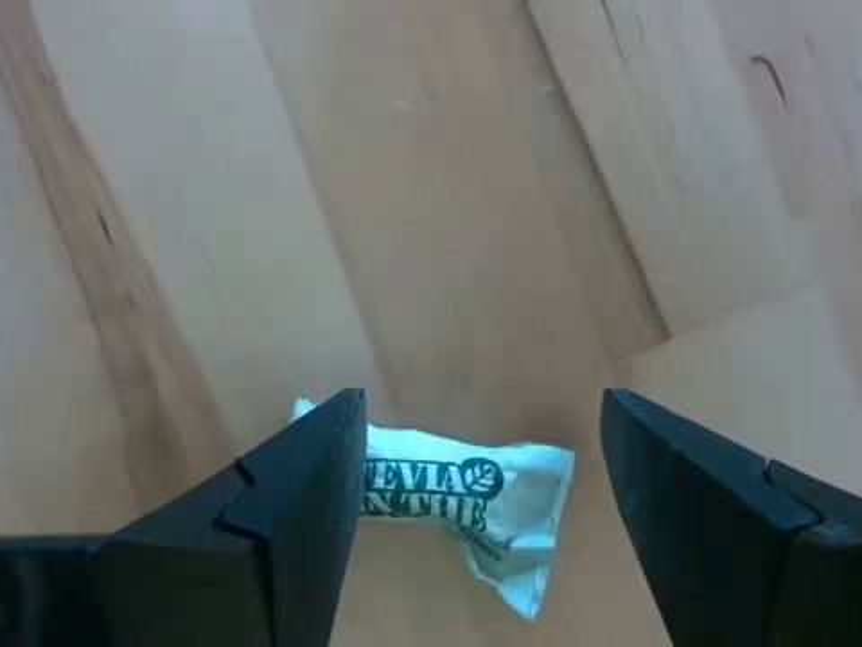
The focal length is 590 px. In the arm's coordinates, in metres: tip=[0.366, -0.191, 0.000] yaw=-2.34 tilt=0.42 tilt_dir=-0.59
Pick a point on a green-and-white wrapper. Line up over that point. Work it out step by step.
Green-and-white wrapper: pixel (491, 491)
Spot straight below the gripper: (496, 417)
Error right in the picture ~ -0.001 m
Error up in the picture ~ -0.012 m
Picture right, in the arm's axes = (cos(yaw), sin(yaw)) = (cos(-2.34), sin(-2.34)) = (-0.696, -0.718)
Picture up, in the arm's axes = (-sin(yaw), cos(yaw)) = (0.718, -0.696)
Move = error right * picture right + error up * picture up = -0.001 * (-0.696, -0.718) + (-0.012) * (0.718, -0.696) = (-0.008, 0.009) m
Goal = tip + move = (0.366, -0.191) + (-0.008, 0.009) = (0.358, -0.182) m
Length of the move = sqrt((-0.008)**2 + 0.009**2) = 0.012 m
Lined up before moving (within 0.02 m)? 0.012 < 0.02, so yes
